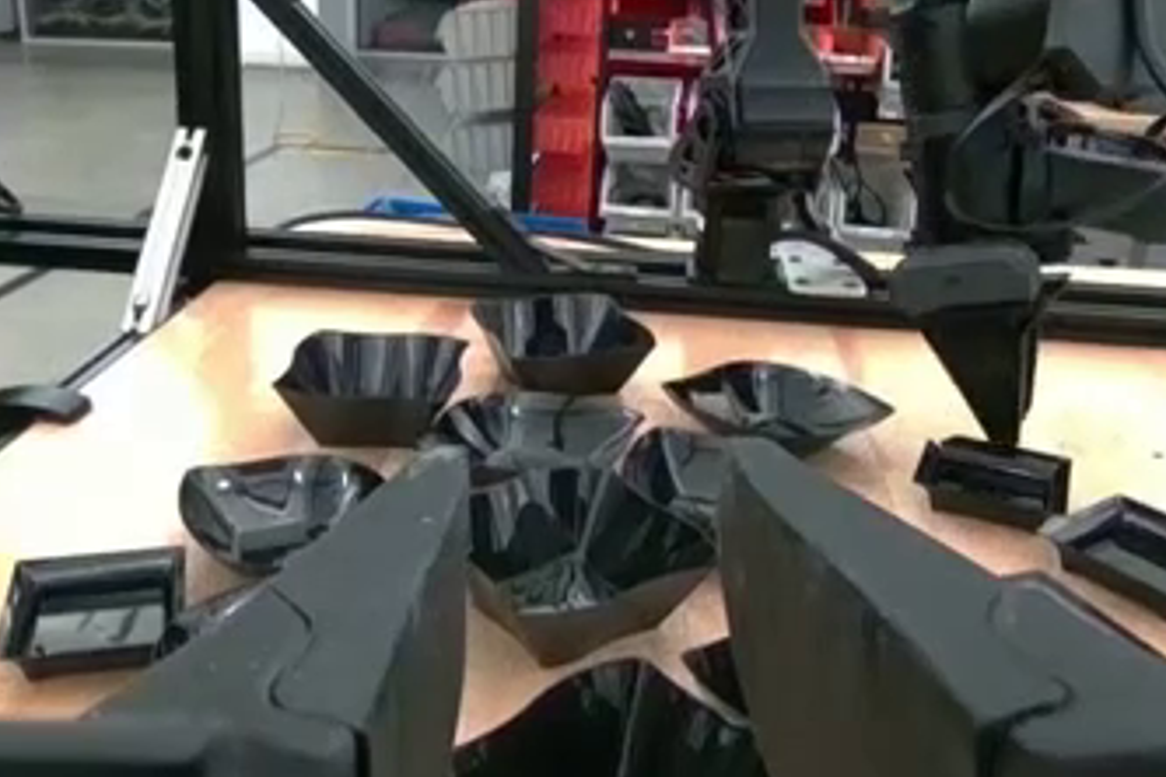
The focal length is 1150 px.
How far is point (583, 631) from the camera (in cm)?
39.7
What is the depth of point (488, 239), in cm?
79.1
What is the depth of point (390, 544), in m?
0.082
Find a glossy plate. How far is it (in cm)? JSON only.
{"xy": [754, 397], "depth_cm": 59.2}
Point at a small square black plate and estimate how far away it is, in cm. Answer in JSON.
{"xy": [1136, 547], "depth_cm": 46.3}
